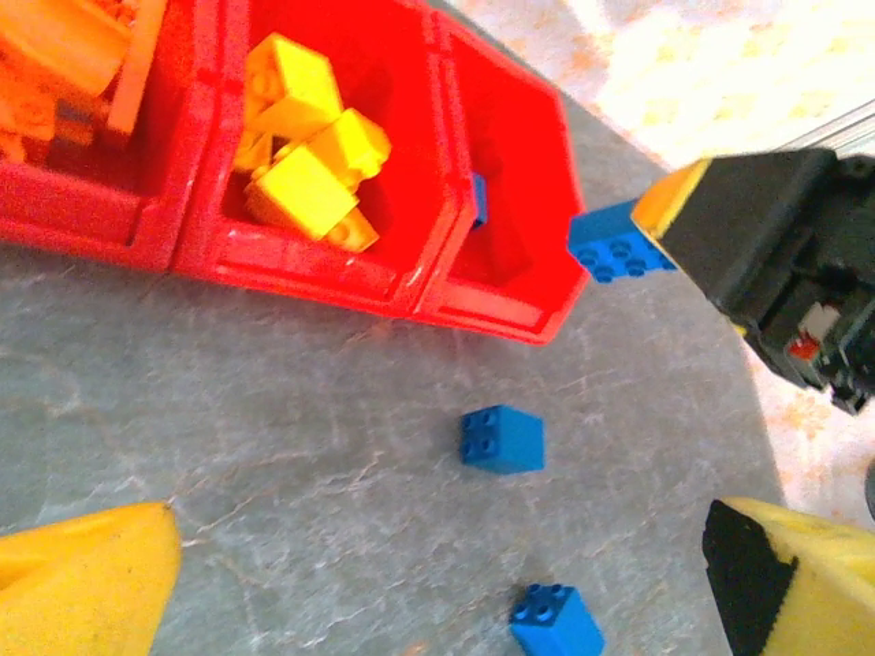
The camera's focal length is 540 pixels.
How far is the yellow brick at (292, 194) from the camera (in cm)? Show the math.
Physical size ≈ 3.9 cm
Opposite edges: (269, 169), (328, 232)
Apparent size = sqrt((328 - 269)^2 + (232 - 169)^2) = 86 px
Depth = focal length * physical size / apparent size = 540 * 3.9 / 86 = 24.5 cm
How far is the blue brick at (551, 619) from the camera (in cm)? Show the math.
Physical size ≈ 4.6 cm
Opposite edges: (510, 619), (592, 619)
Apparent size = 592 - 510 = 82 px
Depth = focal length * physical size / apparent size = 540 * 4.6 / 82 = 30.3 cm
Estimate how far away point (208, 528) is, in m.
0.223
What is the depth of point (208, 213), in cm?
20.9
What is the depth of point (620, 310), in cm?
51.0
